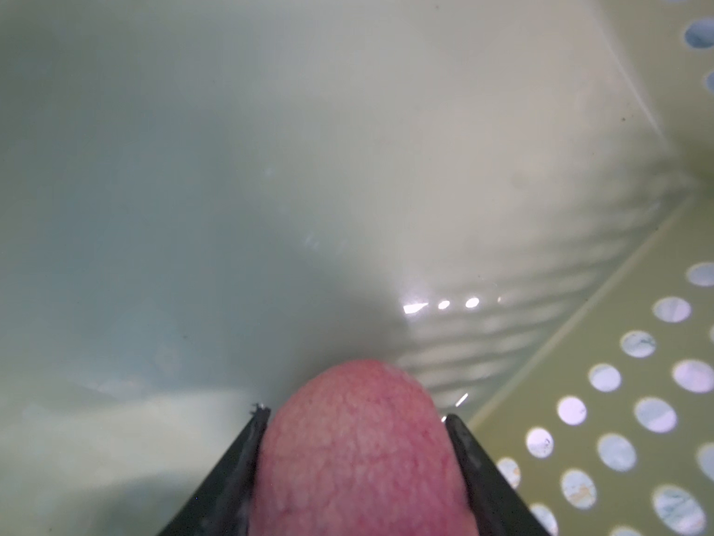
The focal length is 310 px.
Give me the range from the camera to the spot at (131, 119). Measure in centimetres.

8.2 cm

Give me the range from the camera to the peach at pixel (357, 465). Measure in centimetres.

7.0 cm

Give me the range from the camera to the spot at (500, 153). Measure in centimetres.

10.0 cm

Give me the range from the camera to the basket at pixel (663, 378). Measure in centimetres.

9.7 cm

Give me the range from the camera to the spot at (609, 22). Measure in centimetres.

9.3 cm

